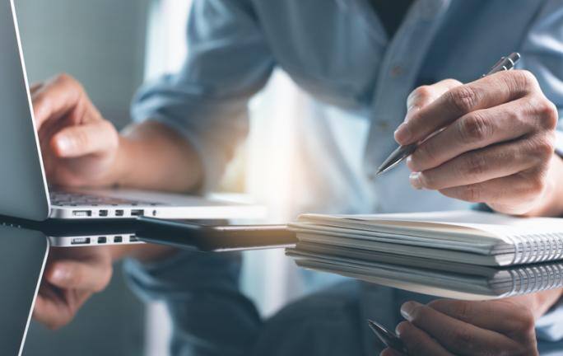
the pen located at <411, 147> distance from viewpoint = 0.603 metres
